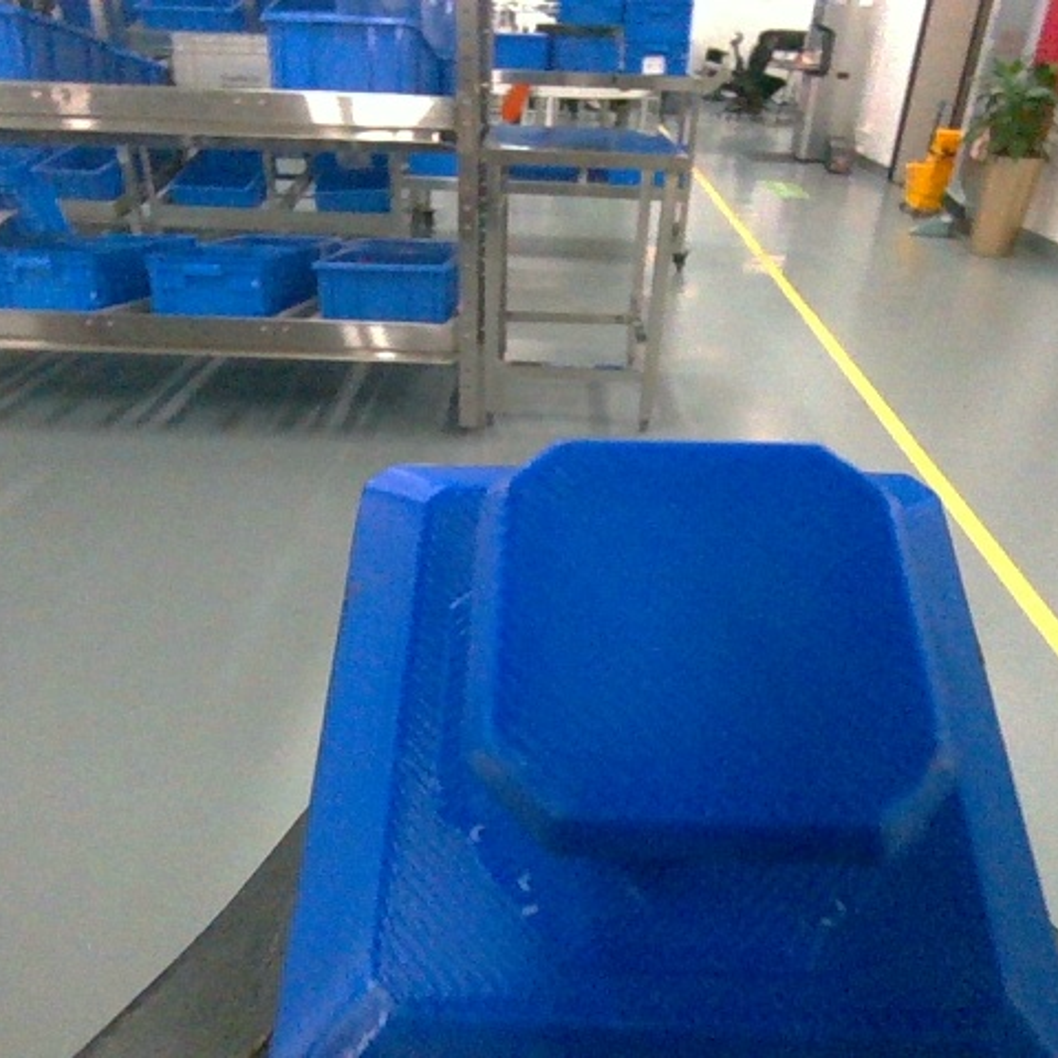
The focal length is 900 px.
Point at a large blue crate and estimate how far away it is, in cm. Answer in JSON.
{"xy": [351, 292], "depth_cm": 232.3}
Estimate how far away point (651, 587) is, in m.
0.063
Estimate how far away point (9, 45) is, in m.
2.017
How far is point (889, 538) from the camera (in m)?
0.065
